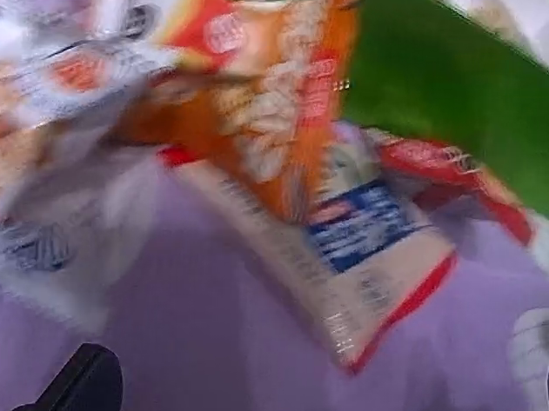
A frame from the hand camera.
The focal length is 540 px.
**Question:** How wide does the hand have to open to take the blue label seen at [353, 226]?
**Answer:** Around 0.9 in, I'd say.

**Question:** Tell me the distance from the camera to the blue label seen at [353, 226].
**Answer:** Roughly 7.2 in from the viewpoint.

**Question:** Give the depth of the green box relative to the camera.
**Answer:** I'd estimate 8.0 in.

